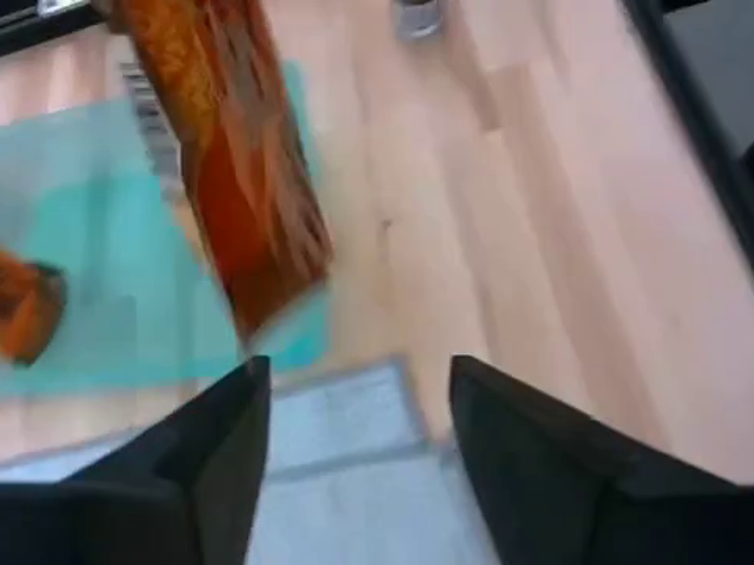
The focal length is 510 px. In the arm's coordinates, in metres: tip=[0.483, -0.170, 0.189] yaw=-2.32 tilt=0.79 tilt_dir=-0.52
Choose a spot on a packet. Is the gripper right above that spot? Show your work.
Packet: at (241, 173)
Going straight down, the gripper lands at: (413, 455)
Gap right in the image: about -0.014 m
Gap up in the image: about 0.027 m
Image right, in the arm's axes = (cos(yaw), sin(yaw)) = (cos(-2.32), sin(-2.32)) = (-0.681, -0.732)
Image up, in the arm's axes = (-sin(yaw), cos(yaw)) = (0.732, -0.681)
Move = gap right * image right + gap up * image up = -0.014 * (-0.681, -0.732) + 0.027 * (0.732, -0.681) = (0.029, -0.008) m
New position = tip + move = (0.483, -0.170) + (0.029, -0.008) = (0.512, -0.178) m
Length of the move = sqrt(0.029^2 + (-0.008)^2) = 0.030 m
Lined up (within 0.02 m)? 0.030 >= 0.02, so no
